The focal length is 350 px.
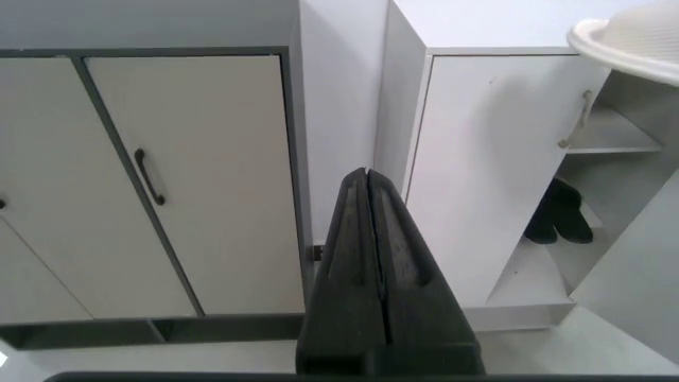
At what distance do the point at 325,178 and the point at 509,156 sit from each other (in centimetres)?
45.2

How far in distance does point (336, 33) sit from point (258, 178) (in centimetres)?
31.6

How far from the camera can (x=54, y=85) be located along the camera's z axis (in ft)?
1.327

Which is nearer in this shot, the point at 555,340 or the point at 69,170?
the point at 69,170

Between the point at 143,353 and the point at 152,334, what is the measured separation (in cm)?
5.7

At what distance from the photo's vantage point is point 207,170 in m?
0.500

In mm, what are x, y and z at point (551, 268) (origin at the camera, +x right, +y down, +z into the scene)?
(537, 185, 871)

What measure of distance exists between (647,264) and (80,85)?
0.967 metres

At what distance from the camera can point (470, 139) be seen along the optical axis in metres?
0.489

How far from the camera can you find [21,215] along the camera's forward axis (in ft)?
1.759

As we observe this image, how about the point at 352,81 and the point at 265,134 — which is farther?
the point at 352,81

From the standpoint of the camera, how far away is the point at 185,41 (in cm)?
40.3

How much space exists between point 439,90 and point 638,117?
1.581 feet

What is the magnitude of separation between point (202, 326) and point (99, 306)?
0.785 feet

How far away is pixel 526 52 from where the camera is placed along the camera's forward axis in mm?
409

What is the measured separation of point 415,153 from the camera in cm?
50.0

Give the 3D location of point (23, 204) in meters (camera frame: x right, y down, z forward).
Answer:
(-0.479, 0.013, 0.522)

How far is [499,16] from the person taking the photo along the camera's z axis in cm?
49.0

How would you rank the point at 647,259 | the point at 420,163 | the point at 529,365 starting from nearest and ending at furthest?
1. the point at 420,163
2. the point at 647,259
3. the point at 529,365

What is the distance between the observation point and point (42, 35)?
412mm

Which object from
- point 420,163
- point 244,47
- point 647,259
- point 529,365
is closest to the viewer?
point 244,47

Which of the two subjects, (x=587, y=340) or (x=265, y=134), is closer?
(x=265, y=134)

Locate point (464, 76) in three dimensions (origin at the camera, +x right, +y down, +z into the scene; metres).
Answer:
(0.154, -0.146, 0.425)
